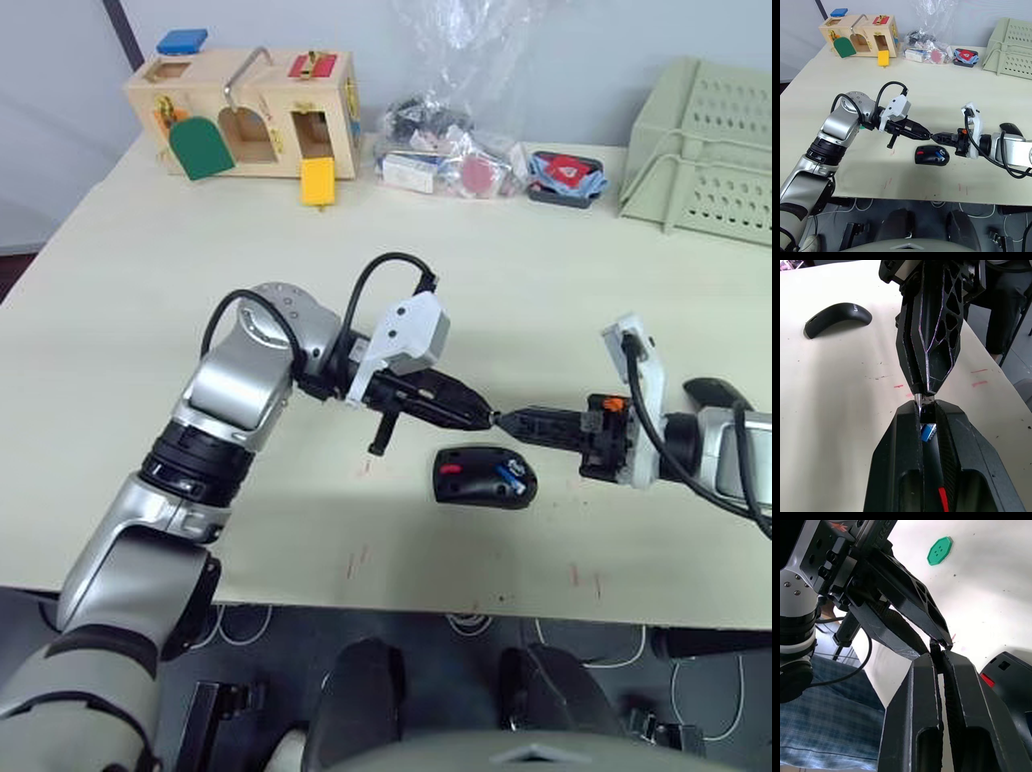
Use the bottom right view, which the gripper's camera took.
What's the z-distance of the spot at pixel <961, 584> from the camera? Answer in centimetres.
It's about 28.1cm away.
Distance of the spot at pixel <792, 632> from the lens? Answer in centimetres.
That's 24.3cm.
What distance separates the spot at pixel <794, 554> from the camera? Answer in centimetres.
I'd say 13.6cm.
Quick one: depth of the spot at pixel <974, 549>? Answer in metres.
Close to 0.286m.
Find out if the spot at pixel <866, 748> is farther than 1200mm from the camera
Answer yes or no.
no
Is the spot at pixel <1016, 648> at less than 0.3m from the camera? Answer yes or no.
yes
